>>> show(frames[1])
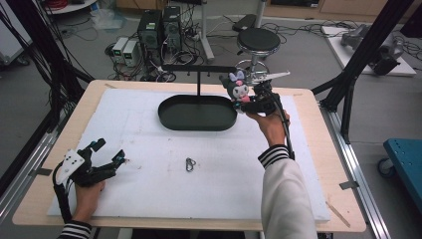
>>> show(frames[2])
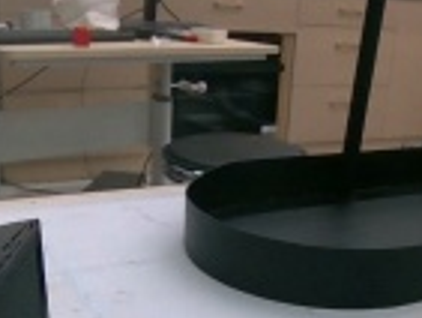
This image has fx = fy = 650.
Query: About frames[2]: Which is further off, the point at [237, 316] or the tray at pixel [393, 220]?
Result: The tray at pixel [393, 220]
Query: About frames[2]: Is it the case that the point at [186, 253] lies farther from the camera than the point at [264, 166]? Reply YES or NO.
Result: NO
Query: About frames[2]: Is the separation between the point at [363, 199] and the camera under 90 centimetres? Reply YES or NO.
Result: YES
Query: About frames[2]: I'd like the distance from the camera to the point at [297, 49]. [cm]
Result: 265.4 centimetres
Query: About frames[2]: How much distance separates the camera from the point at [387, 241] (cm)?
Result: 39.9 centimetres
